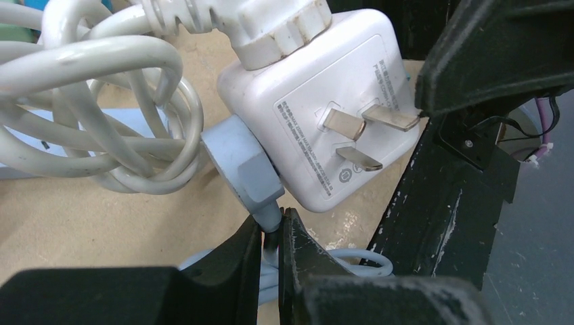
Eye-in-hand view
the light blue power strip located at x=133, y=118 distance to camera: 22.3 cm
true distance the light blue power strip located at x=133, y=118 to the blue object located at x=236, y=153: 16.9 cm
